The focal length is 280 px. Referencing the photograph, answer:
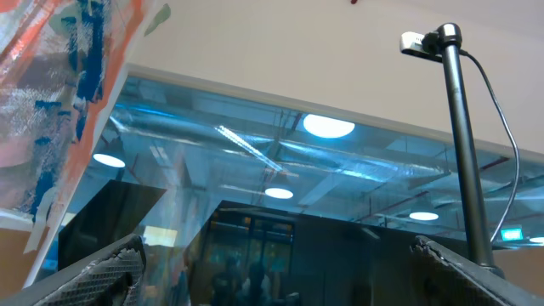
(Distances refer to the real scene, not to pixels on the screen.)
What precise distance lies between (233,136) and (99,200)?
1.699 m

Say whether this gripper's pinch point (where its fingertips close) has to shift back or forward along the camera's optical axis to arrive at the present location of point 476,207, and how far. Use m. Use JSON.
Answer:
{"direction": "forward", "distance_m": 0.191}

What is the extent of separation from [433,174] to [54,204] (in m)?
2.914

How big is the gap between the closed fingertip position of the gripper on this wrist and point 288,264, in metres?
1.013

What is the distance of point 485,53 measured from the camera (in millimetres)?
1360

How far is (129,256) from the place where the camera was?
0.303 ft

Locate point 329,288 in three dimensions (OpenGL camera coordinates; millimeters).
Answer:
(207, -504, -1024)

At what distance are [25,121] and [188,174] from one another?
2.032m

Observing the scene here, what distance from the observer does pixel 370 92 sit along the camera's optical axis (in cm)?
119.5

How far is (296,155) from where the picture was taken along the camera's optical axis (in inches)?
116.66

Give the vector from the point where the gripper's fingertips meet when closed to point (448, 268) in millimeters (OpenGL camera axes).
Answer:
(48, 3, 21)

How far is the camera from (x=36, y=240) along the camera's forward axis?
0.831m

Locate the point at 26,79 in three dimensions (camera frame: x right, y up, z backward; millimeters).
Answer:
(-605, 181, -669)

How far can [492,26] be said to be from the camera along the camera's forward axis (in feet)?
4.648

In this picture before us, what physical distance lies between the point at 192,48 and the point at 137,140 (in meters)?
1.930

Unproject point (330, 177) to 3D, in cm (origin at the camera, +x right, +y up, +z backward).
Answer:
(66.9, -28.1, -328.1)

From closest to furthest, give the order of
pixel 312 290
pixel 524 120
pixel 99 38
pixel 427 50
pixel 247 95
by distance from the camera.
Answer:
1. pixel 427 50
2. pixel 99 38
3. pixel 312 290
4. pixel 247 95
5. pixel 524 120

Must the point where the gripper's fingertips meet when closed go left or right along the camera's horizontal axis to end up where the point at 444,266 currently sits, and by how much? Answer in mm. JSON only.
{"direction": "right", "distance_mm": 48}

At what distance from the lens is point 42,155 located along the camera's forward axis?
0.777m

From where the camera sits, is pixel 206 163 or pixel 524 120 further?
pixel 206 163

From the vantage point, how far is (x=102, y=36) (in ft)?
2.955

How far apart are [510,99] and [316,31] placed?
0.980 metres

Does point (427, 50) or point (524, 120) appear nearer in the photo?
point (427, 50)

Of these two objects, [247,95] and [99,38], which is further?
[247,95]

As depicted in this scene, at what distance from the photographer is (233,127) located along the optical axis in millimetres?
2608

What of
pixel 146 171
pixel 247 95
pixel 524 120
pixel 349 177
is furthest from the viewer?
pixel 349 177

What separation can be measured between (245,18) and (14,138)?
0.938 m
